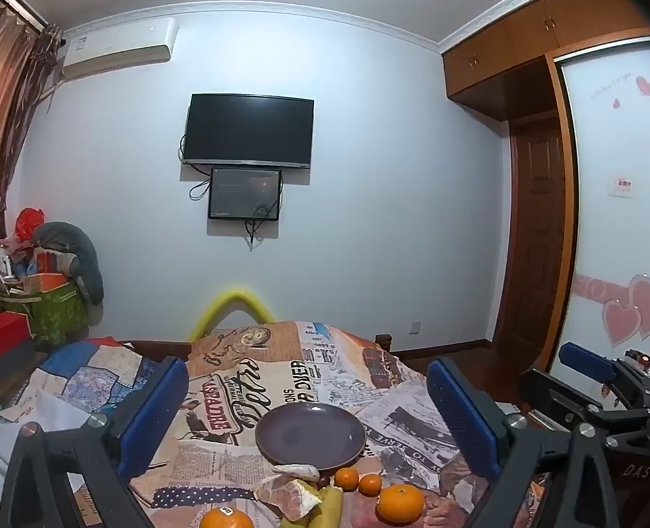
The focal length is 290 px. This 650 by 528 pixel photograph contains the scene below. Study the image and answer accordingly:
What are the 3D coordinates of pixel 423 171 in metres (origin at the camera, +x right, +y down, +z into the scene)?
(0.695, -0.649, 1.882)

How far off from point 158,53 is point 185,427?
1969mm

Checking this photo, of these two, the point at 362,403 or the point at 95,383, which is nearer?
the point at 362,403

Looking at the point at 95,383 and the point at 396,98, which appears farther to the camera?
the point at 396,98

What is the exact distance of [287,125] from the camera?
1.530m

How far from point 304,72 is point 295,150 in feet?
1.925

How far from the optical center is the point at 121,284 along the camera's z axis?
4.703 ft

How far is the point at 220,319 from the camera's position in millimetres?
1631

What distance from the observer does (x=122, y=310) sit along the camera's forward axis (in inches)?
57.21

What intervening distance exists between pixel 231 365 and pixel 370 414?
1.358ft

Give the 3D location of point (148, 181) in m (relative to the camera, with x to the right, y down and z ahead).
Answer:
(-1.017, -0.495, 1.414)

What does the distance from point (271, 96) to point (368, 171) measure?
764mm

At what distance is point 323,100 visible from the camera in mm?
1627

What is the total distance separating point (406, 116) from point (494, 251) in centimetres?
132.4

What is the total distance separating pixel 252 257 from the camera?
165.3 cm

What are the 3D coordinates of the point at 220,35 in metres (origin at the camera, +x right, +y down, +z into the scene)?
(-0.651, -1.522, 1.368)

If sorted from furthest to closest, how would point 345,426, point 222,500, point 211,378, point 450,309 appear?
point 450,309 > point 211,378 > point 345,426 > point 222,500

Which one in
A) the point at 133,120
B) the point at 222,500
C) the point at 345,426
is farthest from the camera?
the point at 133,120

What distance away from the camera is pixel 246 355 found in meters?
0.735

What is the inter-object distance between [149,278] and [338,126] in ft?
4.853

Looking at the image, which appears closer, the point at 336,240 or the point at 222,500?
the point at 222,500

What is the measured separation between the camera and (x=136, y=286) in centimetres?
146.5

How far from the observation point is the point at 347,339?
3.051 ft
